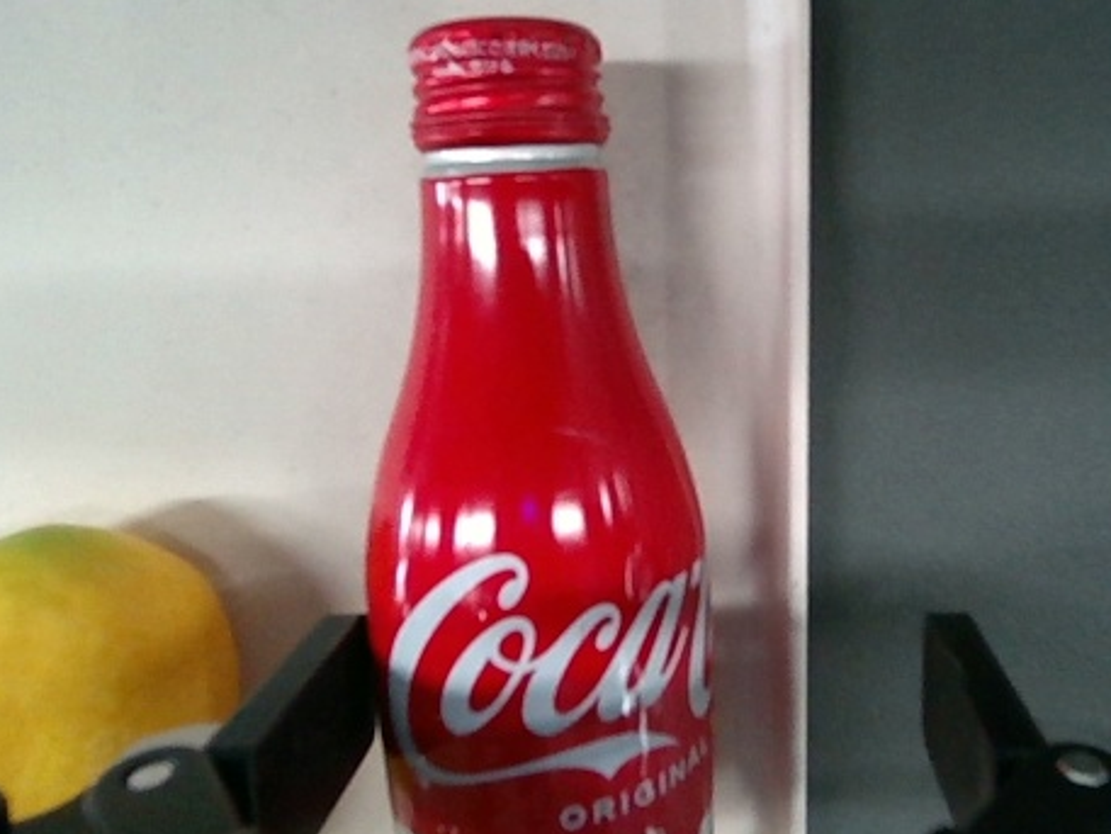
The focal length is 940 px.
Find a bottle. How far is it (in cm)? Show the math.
Location: (536, 575)
Edge pixels: (382, 458), (681, 453)
Span in pixels = √((681 − 382)² + (458 − 453)²) = 299 px
Actual span ≈ 4.2 cm
Distance = focal length × actual span / span in pixels = 940 × 4.2 / 299 = 13.2 cm
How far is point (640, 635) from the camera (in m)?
0.12
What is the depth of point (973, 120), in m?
0.17
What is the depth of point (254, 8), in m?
0.16
